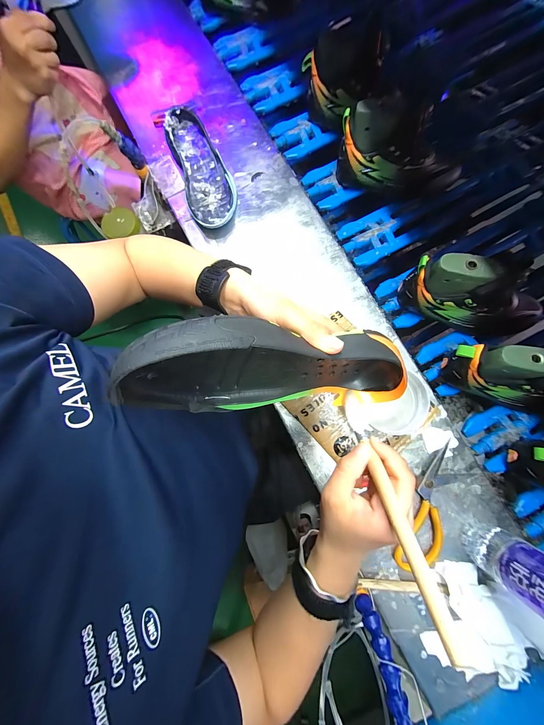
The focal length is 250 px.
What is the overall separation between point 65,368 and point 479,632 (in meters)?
0.60

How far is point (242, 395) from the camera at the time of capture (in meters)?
0.23

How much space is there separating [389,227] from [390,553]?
0.57 meters

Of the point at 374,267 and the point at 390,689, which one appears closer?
the point at 390,689

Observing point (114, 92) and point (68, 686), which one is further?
point (114, 92)

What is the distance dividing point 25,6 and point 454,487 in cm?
104.6

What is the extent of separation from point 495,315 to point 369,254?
0.768ft

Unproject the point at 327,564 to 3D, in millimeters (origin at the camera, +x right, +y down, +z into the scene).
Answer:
(50, 182, 226)

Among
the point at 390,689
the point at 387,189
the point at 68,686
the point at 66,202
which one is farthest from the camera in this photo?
the point at 66,202

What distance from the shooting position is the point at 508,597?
361 millimetres

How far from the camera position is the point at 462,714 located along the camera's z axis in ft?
1.14

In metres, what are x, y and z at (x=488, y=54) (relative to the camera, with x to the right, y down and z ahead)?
(0.484, -0.688, 0.563)

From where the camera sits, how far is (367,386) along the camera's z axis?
278mm

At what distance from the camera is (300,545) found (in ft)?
0.83

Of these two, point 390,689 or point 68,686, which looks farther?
point 390,689

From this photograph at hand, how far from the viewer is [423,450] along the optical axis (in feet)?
1.31

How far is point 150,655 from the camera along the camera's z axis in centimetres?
15.5

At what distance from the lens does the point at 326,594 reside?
22.4 centimetres

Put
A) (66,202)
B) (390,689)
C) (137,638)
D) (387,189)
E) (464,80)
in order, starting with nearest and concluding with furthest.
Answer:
1. (137,638)
2. (390,689)
3. (387,189)
4. (464,80)
5. (66,202)

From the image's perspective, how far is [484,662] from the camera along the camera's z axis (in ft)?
1.14

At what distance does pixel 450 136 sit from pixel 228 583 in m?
1.54

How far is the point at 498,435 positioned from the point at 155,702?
0.53m

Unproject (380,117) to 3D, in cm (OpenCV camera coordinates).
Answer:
(17.5, -39.7, 40.7)
